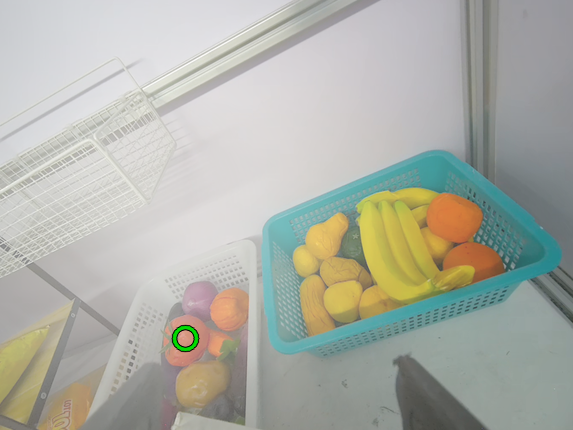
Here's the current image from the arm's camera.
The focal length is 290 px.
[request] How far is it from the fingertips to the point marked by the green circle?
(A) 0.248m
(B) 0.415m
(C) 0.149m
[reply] B
